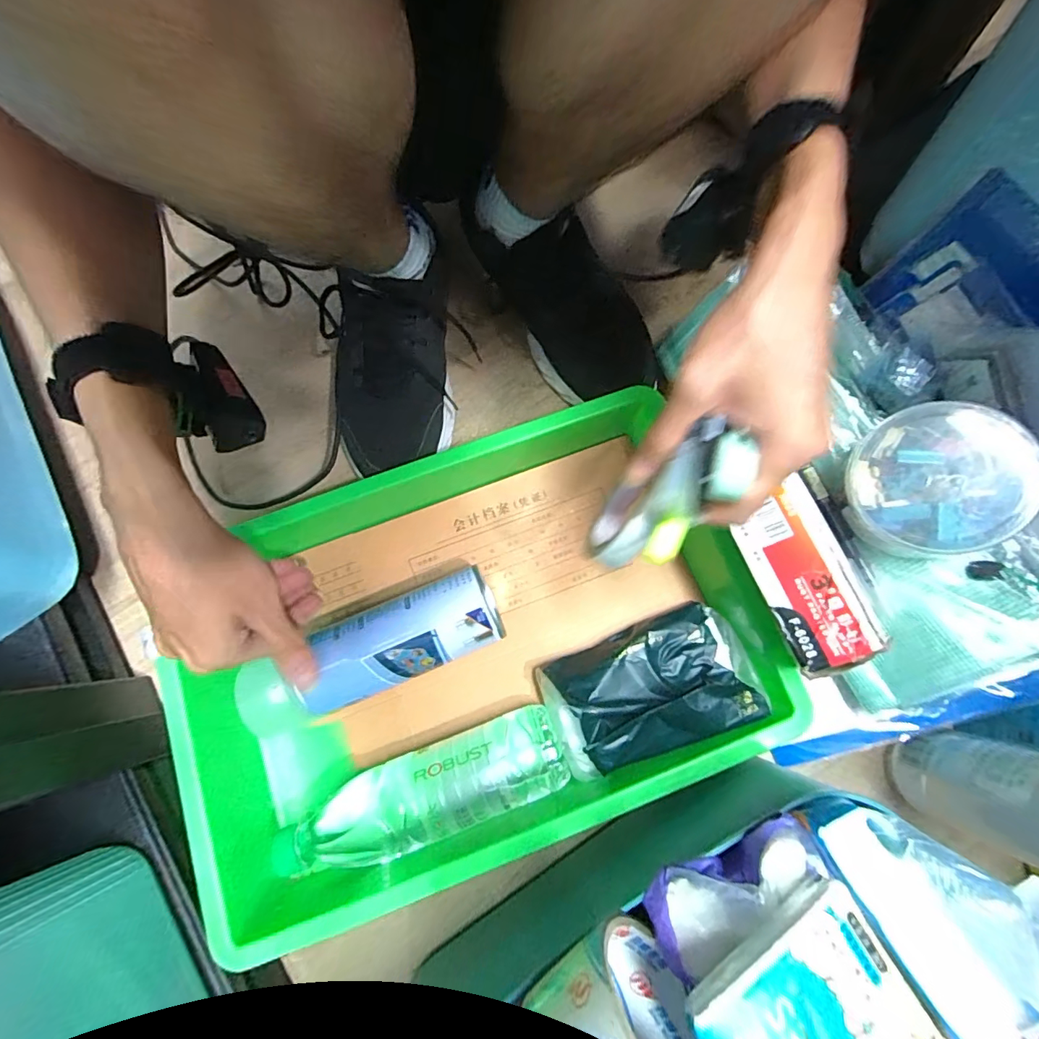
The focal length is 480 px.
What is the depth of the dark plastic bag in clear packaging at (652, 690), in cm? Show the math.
Opposite edges: (557, 728), (745, 653)
True size ≈ 15.9 cm
Apparent size = √((745 − 557)² + (728 − 653)²) = 202 px
Depth = focal length × true size ÷ apparent size = 480 × 15.9 ÷ 202 = 37.8 cm
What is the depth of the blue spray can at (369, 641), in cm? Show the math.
Opposite edges: (237, 708), (493, 596)
True size ≈ 22.3 cm
Apparent size = √((493 − 237)² + (708 − 596)²) = 279 px
Depth = focal length × true size ÷ apparent size = 480 × 22.3 ÷ 279 = 38.4 cm
